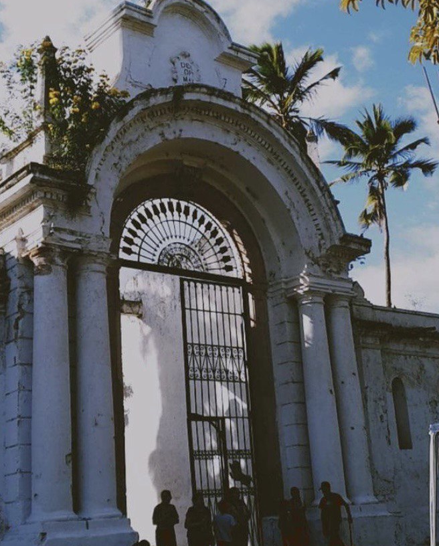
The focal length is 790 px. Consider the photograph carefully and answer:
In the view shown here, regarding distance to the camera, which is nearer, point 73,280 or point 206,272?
point 73,280

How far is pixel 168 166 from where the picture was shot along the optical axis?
47.0 ft

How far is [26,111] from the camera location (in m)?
12.8

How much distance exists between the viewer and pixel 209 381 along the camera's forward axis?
13.7 m

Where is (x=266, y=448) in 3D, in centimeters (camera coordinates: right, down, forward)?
(83, 315, 1418)

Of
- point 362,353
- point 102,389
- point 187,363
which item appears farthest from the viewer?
point 362,353

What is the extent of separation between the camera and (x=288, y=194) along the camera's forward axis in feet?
48.8

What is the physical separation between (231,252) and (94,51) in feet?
14.5

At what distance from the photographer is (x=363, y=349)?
16.5 metres

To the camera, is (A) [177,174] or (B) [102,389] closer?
(B) [102,389]

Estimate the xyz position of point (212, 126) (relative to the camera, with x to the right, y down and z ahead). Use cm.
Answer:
(-13, -259, 1410)

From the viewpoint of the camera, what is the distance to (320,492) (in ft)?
44.8

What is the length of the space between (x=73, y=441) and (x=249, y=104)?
672 cm

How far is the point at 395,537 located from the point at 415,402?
421 centimetres

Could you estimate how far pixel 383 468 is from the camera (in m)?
16.1

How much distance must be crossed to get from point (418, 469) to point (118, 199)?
8.70 meters

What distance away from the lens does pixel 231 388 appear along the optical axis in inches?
636

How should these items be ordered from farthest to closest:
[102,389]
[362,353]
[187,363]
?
[362,353] → [187,363] → [102,389]

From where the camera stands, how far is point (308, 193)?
14954mm

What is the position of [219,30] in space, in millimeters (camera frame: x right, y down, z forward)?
(-8, -4566, 15023)

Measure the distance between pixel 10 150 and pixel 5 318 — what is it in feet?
9.92

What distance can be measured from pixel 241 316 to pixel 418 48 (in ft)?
22.5

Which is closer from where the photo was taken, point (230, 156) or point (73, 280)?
point (73, 280)
